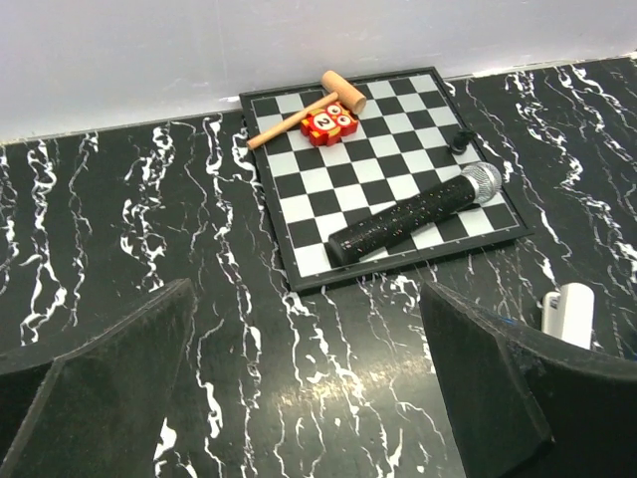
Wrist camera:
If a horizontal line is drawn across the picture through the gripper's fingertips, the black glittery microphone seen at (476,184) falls above it.
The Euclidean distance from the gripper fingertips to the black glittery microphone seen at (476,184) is 0.381 m.
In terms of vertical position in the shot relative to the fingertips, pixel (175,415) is further down.
